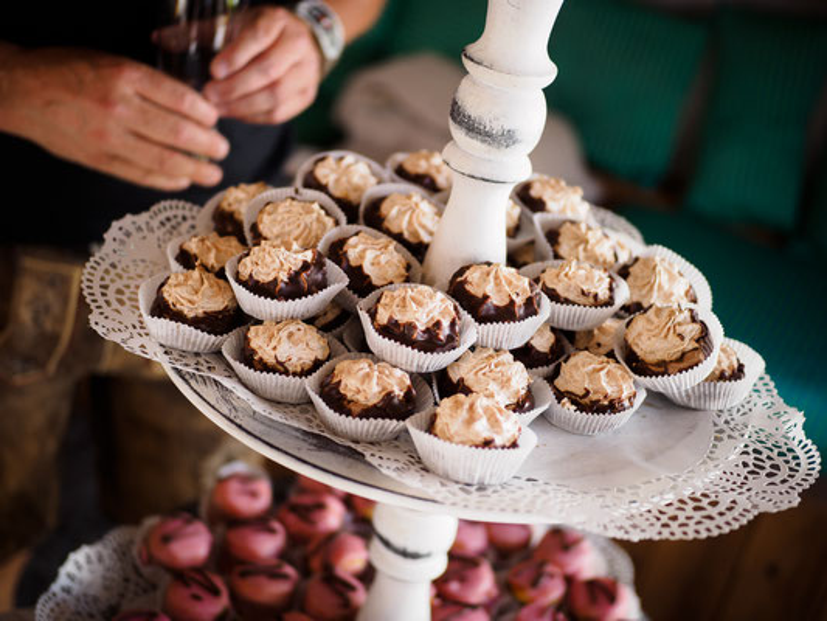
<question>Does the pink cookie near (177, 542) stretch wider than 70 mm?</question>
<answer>No</answer>
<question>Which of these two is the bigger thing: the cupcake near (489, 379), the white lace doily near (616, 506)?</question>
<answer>white lace doily</answer>
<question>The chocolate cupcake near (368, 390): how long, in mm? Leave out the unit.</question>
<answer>38</answer>
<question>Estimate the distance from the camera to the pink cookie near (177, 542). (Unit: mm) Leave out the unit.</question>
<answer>656</answer>
